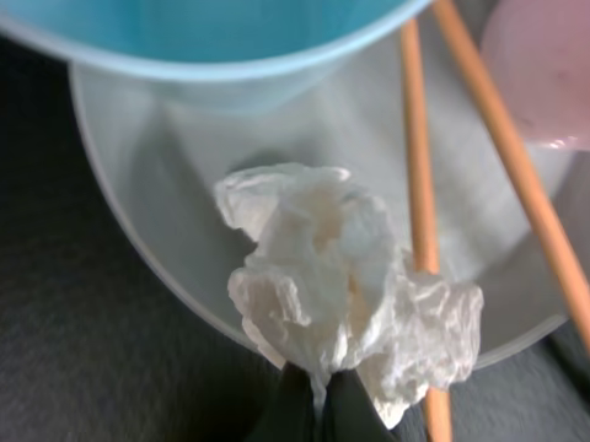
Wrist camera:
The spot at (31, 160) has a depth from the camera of 0.124 m.
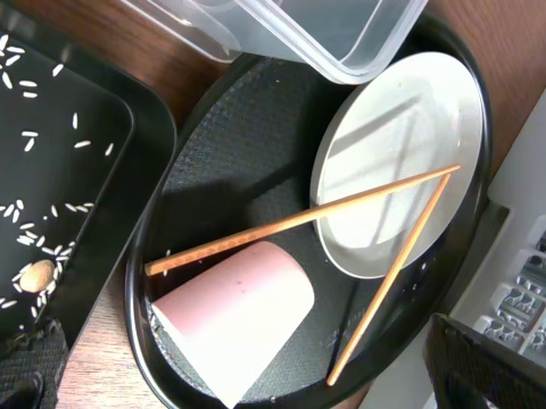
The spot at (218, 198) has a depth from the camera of 0.240 m.
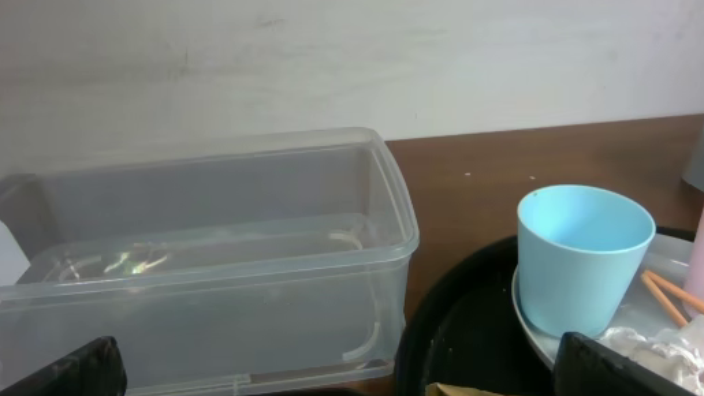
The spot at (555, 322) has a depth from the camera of 0.292 m.
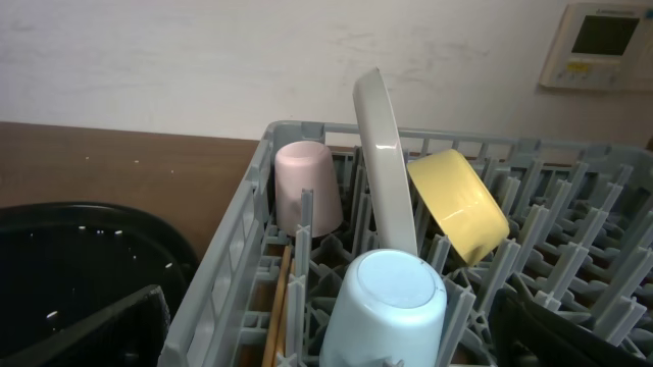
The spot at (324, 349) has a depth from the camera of 0.209 m.
